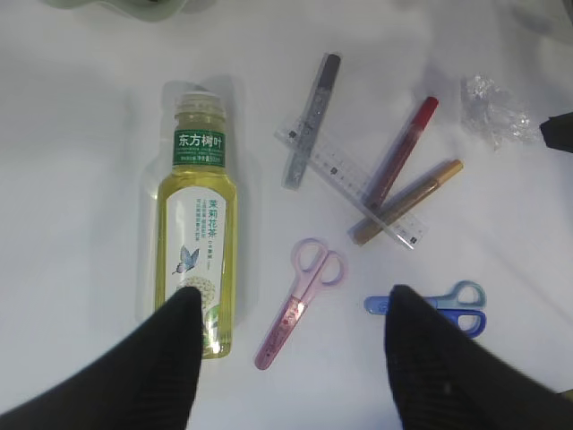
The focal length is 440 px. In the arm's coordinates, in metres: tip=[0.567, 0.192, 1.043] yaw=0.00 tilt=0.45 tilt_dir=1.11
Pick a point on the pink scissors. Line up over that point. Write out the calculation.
Pink scissors: at (309, 282)
Going straight down, the gripper lands at: (230, 253)
Error right in the image ~ 0.076 m
Error up in the image ~ -0.032 m
Image right, in the arm's axes = (cos(yaw), sin(yaw)) = (cos(0.00), sin(0.00)) = (1.000, 0.000)
Image up, in the arm's axes = (-sin(yaw), cos(yaw)) = (0.000, 1.000)
Move = error right * image right + error up * image up = 0.076 * (1.000, 0.000) + (-0.032) * (0.000, 1.000) = (0.076, -0.032) m
Goal = tip + move = (0.567, 0.192) + (0.076, -0.032) = (0.643, 0.160) m
Distance to move = sqrt(0.076**2 + (-0.032)**2) = 0.082 m
Lined up before moving (within 0.02 m)? 0.082 >= 0.02, so no
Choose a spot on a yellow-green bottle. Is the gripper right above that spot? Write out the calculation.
Yellow-green bottle: at (198, 194)
Going straight down, the gripper lands at: (230, 253)
Error right in the image ~ -0.025 m
Error up in the image ~ 0.044 m
Image right, in the arm's axes = (cos(yaw), sin(yaw)) = (cos(0.00), sin(0.00)) = (1.000, 0.000)
Image up, in the arm's axes = (-sin(yaw), cos(yaw)) = (0.000, 1.000)
Move = error right * image right + error up * image up = -0.025 * (1.000, 0.000) + 0.044 * (0.000, 1.000) = (-0.025, 0.044) m
Goal = tip + move = (0.567, 0.192) + (-0.025, 0.044) = (0.542, 0.236) m
Distance to move = sqrt((-0.025)**2 + 0.044**2) = 0.051 m
Lined up (within 0.02 m)? 0.051 >= 0.02, so no
